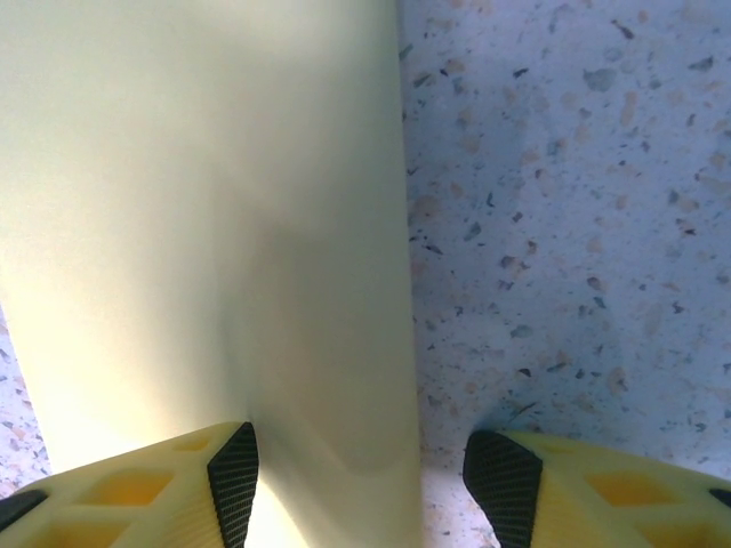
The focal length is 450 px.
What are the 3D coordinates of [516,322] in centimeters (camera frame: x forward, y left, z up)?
(8.1, -2.7, -0.8)

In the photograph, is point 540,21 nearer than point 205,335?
Yes

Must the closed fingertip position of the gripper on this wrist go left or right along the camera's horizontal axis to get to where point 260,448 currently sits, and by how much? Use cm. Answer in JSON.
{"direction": "left", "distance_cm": 2.4}

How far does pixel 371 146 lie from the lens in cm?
7.4

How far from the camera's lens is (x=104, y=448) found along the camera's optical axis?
0.101 meters

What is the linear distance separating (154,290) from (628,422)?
0.094m

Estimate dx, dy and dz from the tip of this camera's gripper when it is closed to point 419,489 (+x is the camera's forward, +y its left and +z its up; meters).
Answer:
(0.000, -0.010, -0.010)

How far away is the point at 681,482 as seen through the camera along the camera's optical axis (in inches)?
2.55

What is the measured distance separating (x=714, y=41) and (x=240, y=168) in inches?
2.98

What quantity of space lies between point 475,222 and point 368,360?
0.106 feet

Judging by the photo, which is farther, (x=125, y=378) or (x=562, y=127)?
(x=125, y=378)

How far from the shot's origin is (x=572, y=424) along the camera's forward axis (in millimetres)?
85

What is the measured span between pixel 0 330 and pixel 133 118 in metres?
0.059

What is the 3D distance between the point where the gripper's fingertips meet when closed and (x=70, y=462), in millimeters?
73

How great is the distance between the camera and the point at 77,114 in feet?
0.258

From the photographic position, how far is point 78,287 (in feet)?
0.293

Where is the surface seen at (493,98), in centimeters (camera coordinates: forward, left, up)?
(7.1, -2.0, 2.9)

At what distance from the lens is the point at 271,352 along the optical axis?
0.087 metres

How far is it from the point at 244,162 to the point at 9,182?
0.157 ft

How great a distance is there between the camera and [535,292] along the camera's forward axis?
79 millimetres

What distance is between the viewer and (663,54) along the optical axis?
2.63 inches

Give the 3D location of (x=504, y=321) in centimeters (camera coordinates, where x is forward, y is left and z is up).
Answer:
(8.1, -2.5, -0.8)
